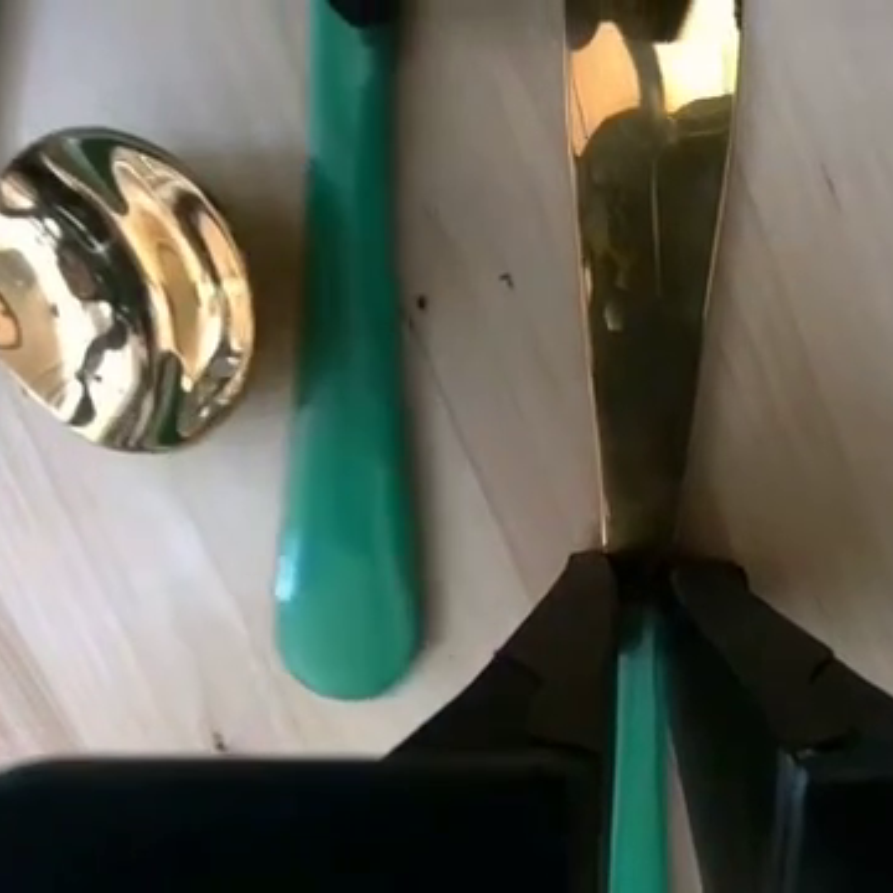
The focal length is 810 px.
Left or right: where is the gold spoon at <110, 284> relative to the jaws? Left.
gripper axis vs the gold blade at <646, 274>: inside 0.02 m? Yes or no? No.
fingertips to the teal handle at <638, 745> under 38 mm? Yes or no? Yes.
